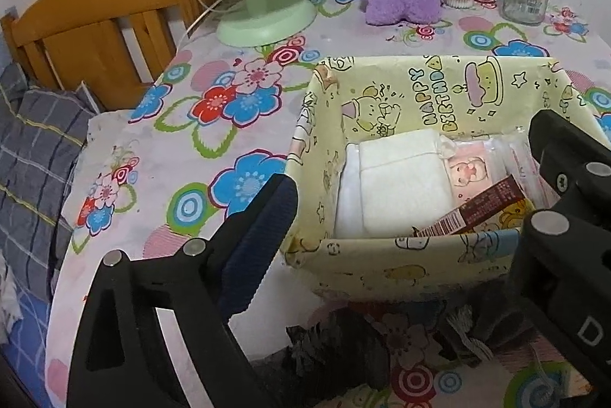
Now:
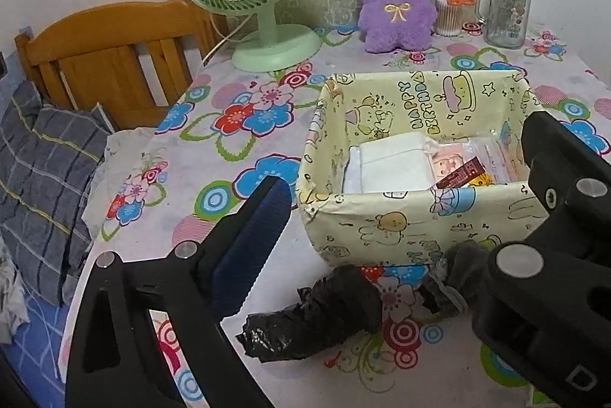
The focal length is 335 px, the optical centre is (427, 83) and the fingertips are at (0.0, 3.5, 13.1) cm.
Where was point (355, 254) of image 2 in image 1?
[355, 295]
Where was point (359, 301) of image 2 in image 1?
[360, 353]
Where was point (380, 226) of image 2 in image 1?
[389, 274]
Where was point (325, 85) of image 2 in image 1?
[317, 70]
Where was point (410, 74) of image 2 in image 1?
[424, 59]
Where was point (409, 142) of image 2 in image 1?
[421, 143]
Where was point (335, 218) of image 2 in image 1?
[329, 268]
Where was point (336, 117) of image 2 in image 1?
[329, 113]
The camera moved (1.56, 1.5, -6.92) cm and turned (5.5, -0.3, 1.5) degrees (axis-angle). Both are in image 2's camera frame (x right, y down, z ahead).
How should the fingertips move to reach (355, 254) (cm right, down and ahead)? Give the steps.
In image 1: (355, 295)
Lens distortion: too large to triangulate
Depth by eye ≈ 22.4 cm
Right of the camera ≈ -5.4 cm
Down from the camera ≈ 12.7 cm
From the fingertips = (right, down, depth) − fingertips = (-5.4, 12.7, 22.4) − (0.0, 3.5, 13.1) = (-5.4, 9.2, 9.3) cm
Is that point where the fingertips would close? no
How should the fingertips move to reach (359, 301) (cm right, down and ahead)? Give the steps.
In image 1: (360, 353)
Lens distortion: too large to triangulate
Depth by eye ≈ 18.9 cm
Right of the camera ≈ -4.6 cm
Down from the camera ≈ 14.7 cm
From the fingertips = (right, down, depth) − fingertips = (-4.6, 14.7, 18.9) − (0.0, 3.5, 13.1) = (-4.6, 11.2, 5.8) cm
Is that point where the fingertips would close? no
